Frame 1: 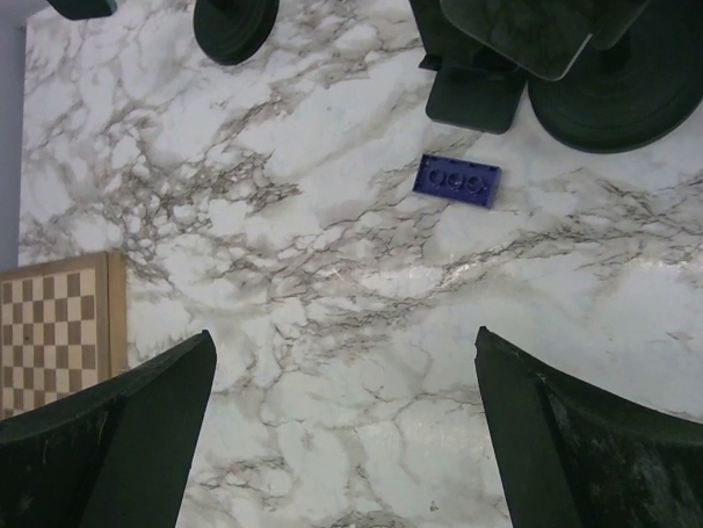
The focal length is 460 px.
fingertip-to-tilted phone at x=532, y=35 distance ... 16.0 cm
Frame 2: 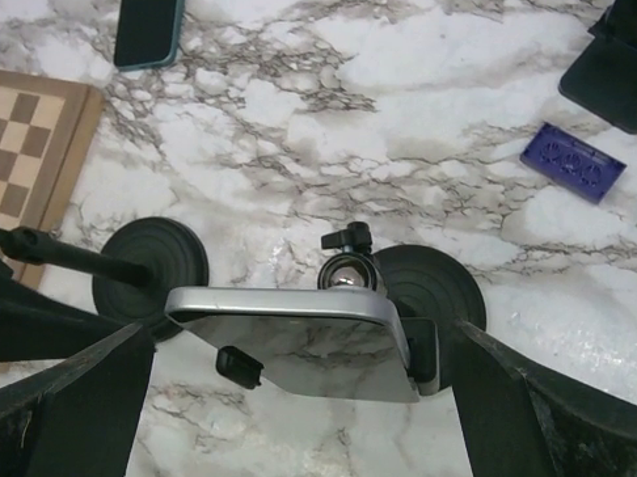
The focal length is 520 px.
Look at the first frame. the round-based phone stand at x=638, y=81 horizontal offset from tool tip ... Right 18.6 cm
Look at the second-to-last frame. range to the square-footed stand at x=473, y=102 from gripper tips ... 27.5 cm
